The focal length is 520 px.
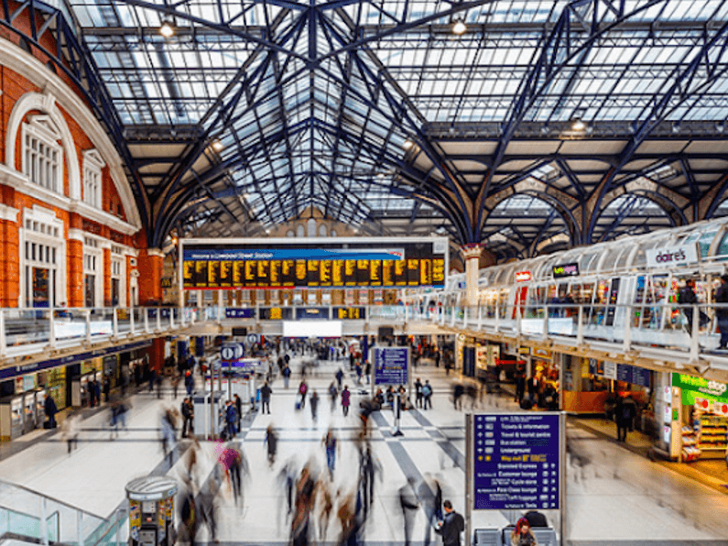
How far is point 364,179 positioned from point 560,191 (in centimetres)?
1443

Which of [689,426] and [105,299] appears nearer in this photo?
[689,426]

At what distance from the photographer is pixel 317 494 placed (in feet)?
38.1

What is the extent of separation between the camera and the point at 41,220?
19937 millimetres

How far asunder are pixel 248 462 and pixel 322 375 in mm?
17530

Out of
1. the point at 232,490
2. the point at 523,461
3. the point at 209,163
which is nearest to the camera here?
the point at 523,461

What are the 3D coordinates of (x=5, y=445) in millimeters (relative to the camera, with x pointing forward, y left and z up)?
(15789, 11623, -5594)

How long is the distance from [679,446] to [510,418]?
9499mm

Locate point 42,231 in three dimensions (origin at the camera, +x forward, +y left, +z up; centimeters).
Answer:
(2030, 1312, 170)

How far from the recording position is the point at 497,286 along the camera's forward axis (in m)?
32.7

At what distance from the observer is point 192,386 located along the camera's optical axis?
905 inches

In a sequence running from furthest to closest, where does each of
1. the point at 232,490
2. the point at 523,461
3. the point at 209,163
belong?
the point at 209,163 > the point at 232,490 > the point at 523,461

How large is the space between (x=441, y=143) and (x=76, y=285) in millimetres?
19865

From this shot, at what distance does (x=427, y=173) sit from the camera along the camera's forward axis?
3385 centimetres

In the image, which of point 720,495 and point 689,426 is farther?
point 689,426

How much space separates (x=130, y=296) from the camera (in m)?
30.6

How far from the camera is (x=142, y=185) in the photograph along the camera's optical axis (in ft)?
99.7

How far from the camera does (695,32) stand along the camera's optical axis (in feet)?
75.4

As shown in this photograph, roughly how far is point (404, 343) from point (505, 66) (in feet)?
60.9

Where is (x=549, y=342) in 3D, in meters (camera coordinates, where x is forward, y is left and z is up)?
(14.41, -4.96, -1.89)

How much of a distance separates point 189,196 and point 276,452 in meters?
21.7

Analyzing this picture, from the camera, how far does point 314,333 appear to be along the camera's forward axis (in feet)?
73.7

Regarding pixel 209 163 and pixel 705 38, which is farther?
pixel 209 163
